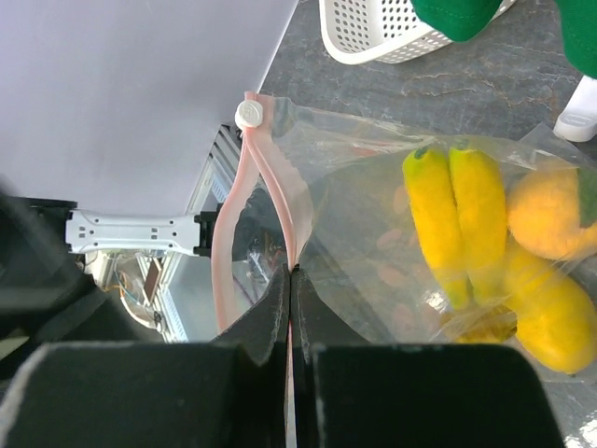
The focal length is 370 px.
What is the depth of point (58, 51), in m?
0.57
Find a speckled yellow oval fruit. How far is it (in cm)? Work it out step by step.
Position in the image: (554, 310)
Edge pixels: (516, 337), (573, 280)
Size in the image = √((573 − 516)² + (337 − 280)²) = 81 px
True size ≈ 6.8 cm
Distance = focal length × true size / size in the image = 370 × 6.8 / 81 = 31.1 cm
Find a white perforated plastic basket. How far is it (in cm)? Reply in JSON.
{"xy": [361, 30], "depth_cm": 48.5}
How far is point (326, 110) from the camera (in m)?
0.57
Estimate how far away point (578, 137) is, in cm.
30.7
